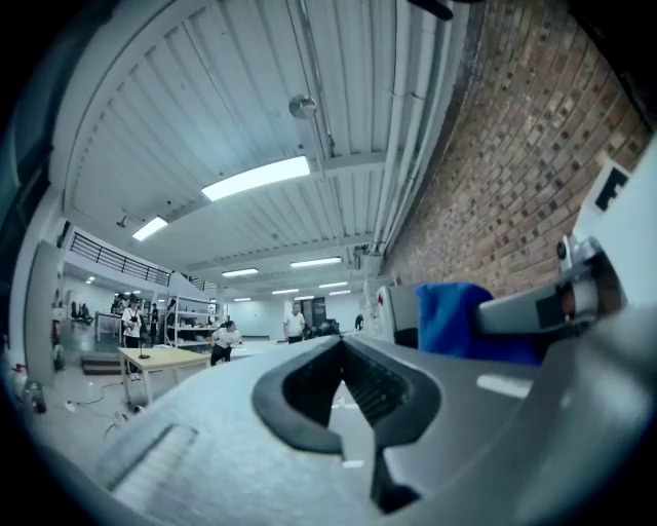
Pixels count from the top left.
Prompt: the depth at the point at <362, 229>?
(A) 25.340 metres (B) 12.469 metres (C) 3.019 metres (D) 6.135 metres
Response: C

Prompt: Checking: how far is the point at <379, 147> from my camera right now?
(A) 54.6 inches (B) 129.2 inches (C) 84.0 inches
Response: A

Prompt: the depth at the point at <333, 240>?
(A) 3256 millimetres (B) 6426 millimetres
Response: A

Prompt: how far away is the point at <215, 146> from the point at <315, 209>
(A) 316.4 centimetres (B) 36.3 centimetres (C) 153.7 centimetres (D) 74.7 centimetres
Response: C

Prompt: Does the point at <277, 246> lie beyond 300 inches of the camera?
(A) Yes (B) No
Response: B

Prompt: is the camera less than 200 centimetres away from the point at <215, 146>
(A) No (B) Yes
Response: B

